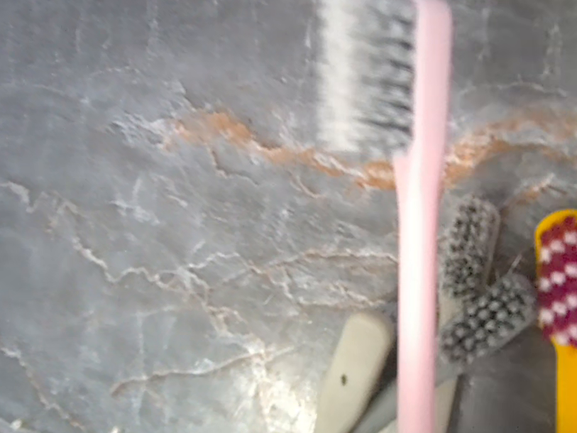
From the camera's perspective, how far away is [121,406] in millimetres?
139

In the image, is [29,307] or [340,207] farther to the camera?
[29,307]

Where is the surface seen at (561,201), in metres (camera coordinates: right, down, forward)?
(0.057, -0.003, 0.091)

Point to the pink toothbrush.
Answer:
(419,301)

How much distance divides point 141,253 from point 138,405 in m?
0.038

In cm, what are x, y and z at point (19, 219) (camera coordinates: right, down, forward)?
(-7.3, 0.2, 16.1)

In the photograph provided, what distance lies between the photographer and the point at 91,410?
143mm

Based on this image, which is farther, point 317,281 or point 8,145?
point 8,145

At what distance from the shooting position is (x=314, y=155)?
0.119 metres

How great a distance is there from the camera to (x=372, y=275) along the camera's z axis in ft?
0.357

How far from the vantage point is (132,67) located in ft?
0.481

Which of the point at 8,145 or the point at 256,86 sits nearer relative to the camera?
the point at 256,86

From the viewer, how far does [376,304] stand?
0.354ft

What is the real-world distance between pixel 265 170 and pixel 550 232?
2.78 inches

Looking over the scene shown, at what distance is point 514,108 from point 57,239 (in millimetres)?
127

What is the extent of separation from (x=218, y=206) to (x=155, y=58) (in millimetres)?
42

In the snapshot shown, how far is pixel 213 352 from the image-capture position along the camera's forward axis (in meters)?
0.127

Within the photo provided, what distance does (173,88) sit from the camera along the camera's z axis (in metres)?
0.140
